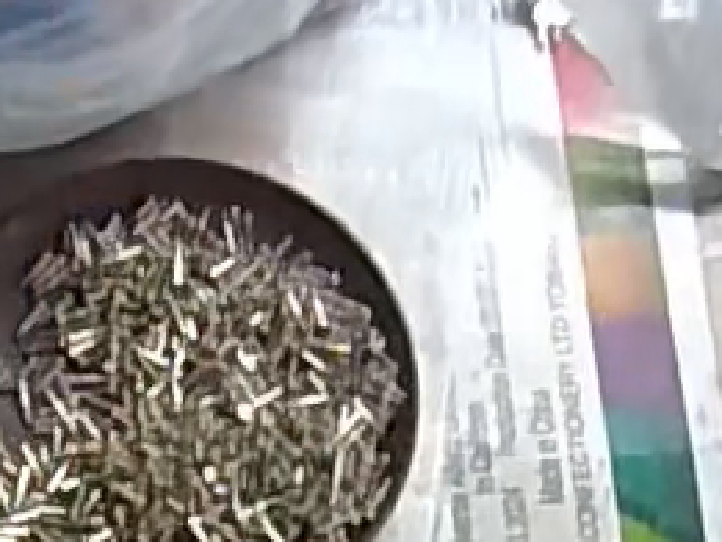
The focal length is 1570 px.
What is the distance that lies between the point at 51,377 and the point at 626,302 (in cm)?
14.7

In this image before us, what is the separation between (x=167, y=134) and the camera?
41.0 centimetres

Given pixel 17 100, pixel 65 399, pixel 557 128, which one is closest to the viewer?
pixel 17 100

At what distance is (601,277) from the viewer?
0.405 meters

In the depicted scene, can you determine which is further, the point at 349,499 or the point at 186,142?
the point at 186,142

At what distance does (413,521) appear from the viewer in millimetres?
382

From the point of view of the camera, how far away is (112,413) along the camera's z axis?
1.238 feet

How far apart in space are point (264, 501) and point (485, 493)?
0.185ft

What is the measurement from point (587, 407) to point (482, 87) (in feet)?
0.297

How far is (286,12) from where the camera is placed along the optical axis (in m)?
0.370

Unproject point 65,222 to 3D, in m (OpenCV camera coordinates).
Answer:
(-0.074, -0.012, 0.390)

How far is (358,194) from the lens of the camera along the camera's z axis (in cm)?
40.6

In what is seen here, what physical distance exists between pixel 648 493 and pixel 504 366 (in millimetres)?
47

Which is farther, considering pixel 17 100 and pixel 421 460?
pixel 421 460

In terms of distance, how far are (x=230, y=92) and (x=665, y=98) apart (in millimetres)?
114

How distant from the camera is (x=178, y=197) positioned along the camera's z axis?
39.4 centimetres

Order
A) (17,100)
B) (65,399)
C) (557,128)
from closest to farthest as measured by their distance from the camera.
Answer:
(17,100), (65,399), (557,128)

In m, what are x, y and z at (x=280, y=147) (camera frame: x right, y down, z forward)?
(-0.021, -0.032, 0.411)

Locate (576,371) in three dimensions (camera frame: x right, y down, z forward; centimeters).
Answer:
(5.4, 2.6, 39.7)

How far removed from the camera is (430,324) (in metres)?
0.398

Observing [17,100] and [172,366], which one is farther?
[172,366]

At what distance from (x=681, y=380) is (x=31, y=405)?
16.2 centimetres

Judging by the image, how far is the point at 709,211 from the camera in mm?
413
